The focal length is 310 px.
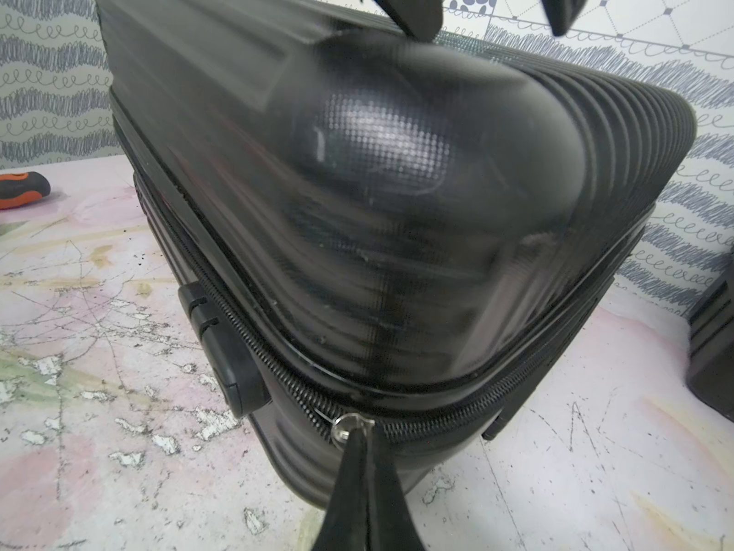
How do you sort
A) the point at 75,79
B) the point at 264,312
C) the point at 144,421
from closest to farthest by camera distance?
the point at 264,312 → the point at 144,421 → the point at 75,79

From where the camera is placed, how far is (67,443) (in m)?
0.182

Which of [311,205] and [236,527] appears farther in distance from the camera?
[236,527]

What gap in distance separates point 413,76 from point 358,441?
0.282 ft

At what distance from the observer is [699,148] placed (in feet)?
1.263

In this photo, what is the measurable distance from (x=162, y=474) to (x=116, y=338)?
0.381 ft

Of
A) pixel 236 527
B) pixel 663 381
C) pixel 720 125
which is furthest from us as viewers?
pixel 720 125

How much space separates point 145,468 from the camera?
181 millimetres

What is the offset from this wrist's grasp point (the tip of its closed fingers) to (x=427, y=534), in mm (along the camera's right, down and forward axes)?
(37, 93, 89)

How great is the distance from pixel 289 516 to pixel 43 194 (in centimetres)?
42.4

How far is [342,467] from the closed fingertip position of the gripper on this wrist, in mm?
19

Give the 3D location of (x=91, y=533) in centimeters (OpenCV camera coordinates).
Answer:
(-14.1, 12.2, 15.6)

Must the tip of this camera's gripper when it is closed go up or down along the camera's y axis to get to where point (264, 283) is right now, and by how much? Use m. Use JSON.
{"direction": "up", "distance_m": 0.046}

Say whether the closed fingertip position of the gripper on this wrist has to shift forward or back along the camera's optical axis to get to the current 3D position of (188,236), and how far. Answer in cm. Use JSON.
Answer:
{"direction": "forward", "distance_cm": 6.1}

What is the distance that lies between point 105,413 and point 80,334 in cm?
7.6

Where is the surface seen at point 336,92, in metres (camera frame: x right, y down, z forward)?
(-0.007, -0.036, 0.065)

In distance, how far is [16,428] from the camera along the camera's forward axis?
0.183m

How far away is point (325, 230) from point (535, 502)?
0.237 meters

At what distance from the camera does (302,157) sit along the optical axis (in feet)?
0.223

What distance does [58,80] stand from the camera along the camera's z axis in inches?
16.55

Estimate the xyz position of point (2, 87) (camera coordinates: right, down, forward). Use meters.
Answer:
(-0.477, -0.228, 0.387)

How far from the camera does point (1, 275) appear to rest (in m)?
0.262

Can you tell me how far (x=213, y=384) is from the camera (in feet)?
0.745

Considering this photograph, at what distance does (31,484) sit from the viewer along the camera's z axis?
16.6cm

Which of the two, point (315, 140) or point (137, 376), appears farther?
point (137, 376)

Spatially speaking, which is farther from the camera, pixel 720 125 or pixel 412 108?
pixel 720 125
